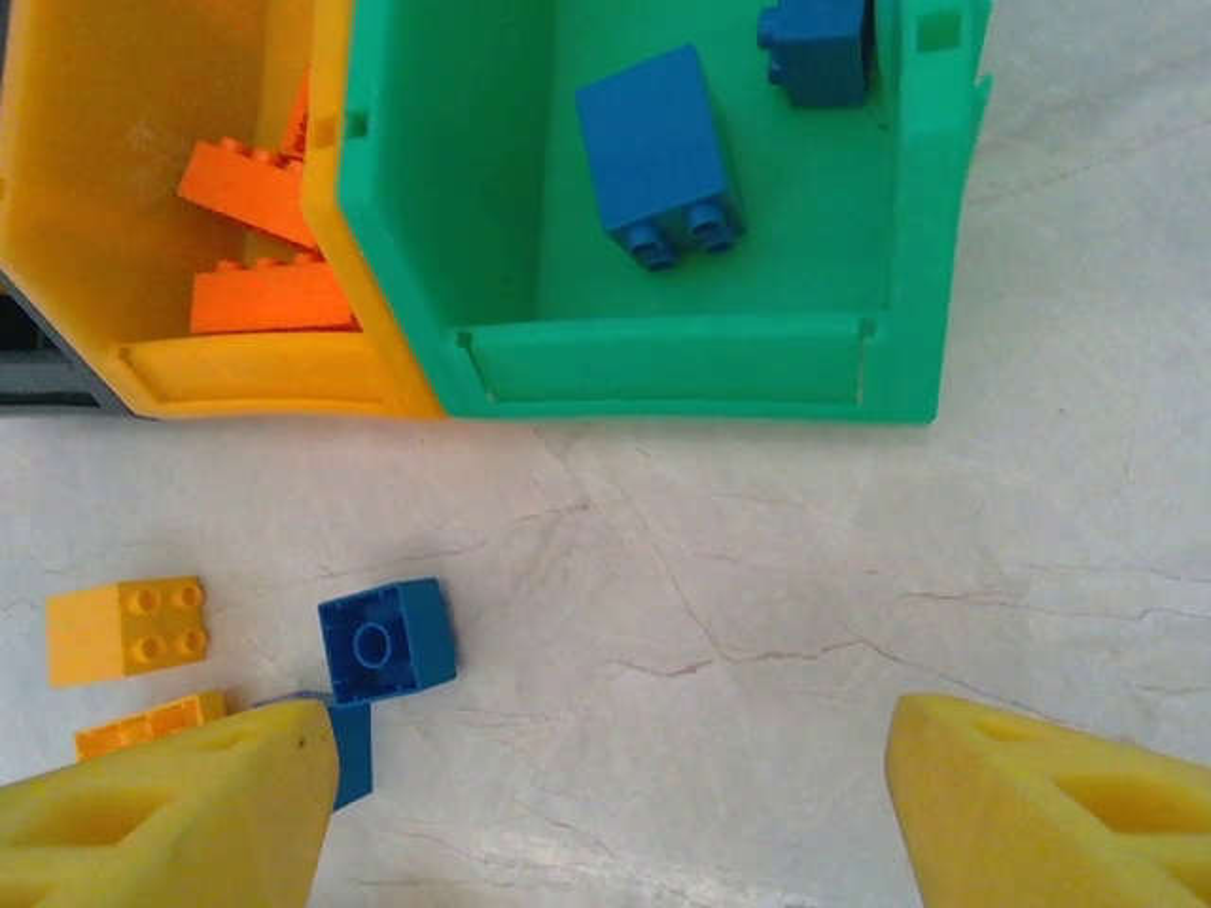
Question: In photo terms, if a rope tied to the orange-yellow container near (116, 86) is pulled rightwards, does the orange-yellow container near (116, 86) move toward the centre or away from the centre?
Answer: toward the centre

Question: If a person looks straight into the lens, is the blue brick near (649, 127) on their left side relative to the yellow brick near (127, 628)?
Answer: yes

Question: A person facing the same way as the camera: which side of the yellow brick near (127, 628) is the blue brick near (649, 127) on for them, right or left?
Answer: right

